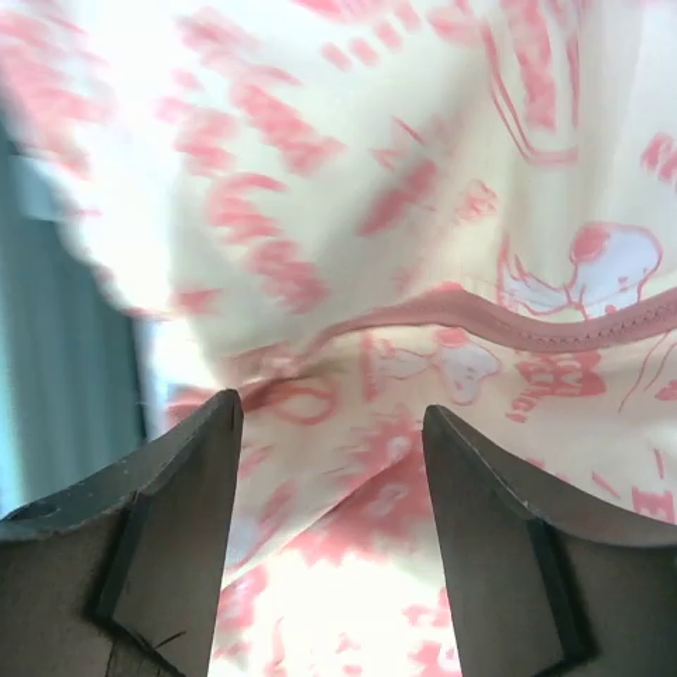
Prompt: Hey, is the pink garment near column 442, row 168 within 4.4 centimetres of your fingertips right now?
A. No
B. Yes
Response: A. No

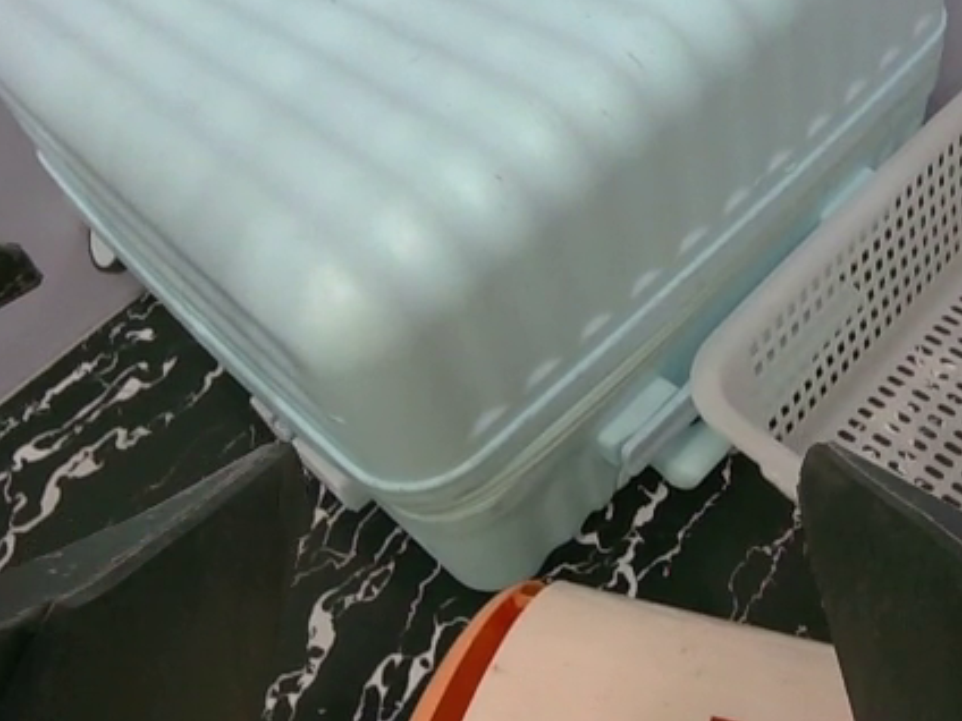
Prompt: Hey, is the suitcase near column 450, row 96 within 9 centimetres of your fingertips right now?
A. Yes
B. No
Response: B. No

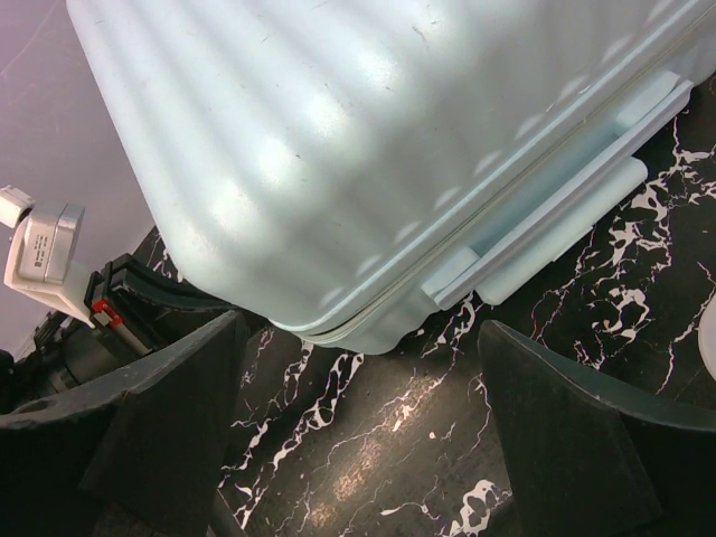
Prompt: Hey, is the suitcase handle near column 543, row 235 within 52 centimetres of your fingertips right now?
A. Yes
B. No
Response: A. Yes

